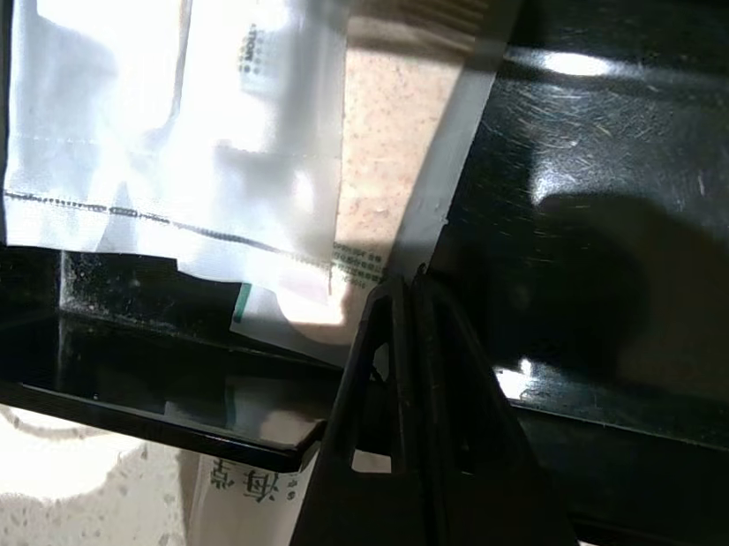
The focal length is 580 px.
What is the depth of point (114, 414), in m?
0.111
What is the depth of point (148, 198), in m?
0.136
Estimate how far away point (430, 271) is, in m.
0.135
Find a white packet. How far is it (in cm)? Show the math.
Location: (175, 130)
Opposite edges: (9, 134), (340, 151)
Span in the image = sqrt((340 - 9)**2 + (151 - 134)**2) = 331 px
Physical span ~ 7.4 cm
Depth = focal length * physical span / span in the image = 580 * 7.4 / 331 = 13.0 cm
